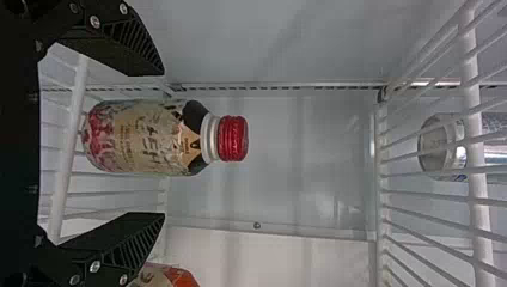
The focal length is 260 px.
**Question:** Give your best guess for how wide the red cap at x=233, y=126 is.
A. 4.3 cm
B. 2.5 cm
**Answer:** B

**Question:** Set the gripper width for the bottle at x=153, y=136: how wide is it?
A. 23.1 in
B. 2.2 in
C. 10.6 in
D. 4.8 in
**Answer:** B

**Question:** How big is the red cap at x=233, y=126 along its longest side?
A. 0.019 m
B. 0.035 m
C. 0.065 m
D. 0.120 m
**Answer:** B

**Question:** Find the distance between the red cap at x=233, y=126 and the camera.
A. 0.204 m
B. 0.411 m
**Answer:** A

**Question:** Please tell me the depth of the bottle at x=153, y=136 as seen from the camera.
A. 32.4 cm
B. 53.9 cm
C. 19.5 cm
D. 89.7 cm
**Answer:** C

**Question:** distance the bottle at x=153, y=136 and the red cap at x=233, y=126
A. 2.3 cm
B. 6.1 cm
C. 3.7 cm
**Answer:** B

